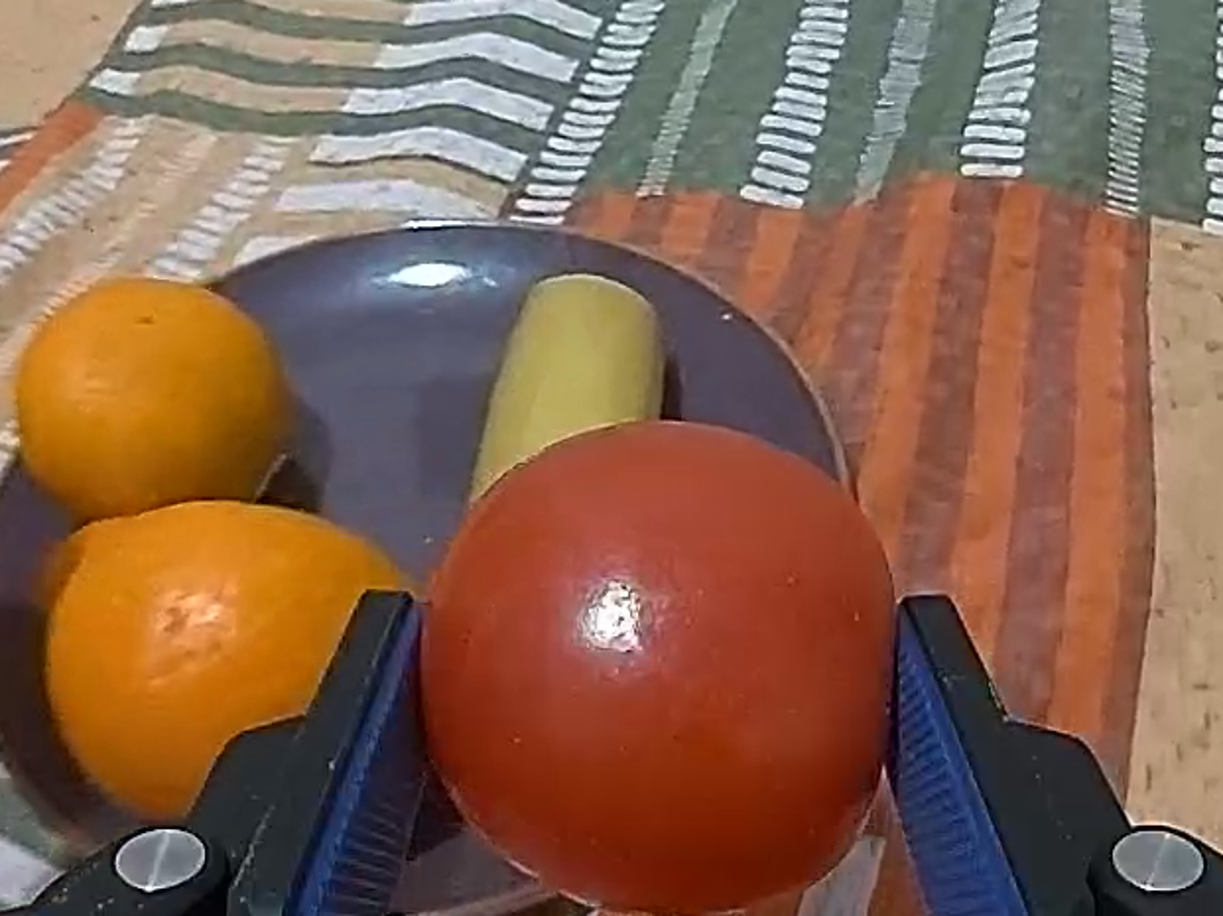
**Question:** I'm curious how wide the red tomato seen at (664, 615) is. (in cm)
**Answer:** 4.3

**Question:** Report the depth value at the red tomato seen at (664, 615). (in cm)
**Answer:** 9.9

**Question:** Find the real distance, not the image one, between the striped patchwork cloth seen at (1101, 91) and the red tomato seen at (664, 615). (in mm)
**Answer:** 268

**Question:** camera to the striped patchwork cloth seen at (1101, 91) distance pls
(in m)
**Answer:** 0.318

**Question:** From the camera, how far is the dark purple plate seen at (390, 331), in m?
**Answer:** 0.305

